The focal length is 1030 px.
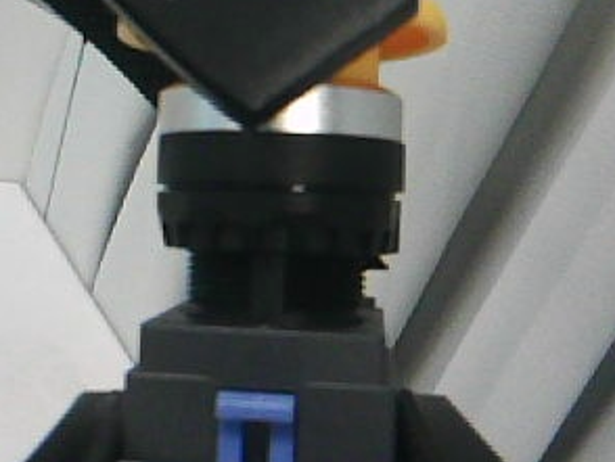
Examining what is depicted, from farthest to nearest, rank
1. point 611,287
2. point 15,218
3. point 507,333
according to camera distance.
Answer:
1. point 15,218
2. point 507,333
3. point 611,287

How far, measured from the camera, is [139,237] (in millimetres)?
758

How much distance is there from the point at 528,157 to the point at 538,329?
3.52 inches

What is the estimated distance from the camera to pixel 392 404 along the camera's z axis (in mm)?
102

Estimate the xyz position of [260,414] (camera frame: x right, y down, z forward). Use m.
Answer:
(-0.005, 0.018, 0.101)

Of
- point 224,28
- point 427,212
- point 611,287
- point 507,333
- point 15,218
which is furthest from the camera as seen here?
point 15,218

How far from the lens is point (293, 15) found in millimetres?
95

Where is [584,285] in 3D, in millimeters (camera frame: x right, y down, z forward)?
(122, 24, 461)

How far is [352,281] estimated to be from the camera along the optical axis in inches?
4.64

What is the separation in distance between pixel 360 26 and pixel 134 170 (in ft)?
2.257

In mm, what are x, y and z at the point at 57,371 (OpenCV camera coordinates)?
(-179, 100, 730)

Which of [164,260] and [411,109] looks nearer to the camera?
[411,109]

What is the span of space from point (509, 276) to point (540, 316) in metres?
0.024

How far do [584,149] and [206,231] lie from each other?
370 millimetres

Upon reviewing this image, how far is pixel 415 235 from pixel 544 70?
10.9cm

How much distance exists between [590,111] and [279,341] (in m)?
0.383

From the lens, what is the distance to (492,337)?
0.495 metres

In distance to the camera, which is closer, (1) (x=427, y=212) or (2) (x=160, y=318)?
(2) (x=160, y=318)

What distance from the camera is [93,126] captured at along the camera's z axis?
0.801 m

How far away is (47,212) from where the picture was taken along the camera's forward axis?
34.28 inches

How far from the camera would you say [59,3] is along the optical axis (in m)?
0.157

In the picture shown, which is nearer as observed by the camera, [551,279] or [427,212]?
[551,279]

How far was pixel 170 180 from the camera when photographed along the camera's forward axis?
0.118 meters
